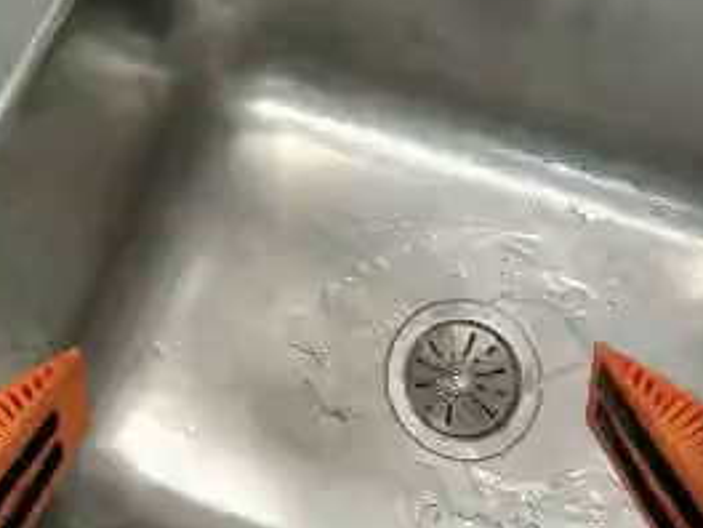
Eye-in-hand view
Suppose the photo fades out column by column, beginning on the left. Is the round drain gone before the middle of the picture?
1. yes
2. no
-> 2
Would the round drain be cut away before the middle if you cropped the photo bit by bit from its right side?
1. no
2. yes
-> 2
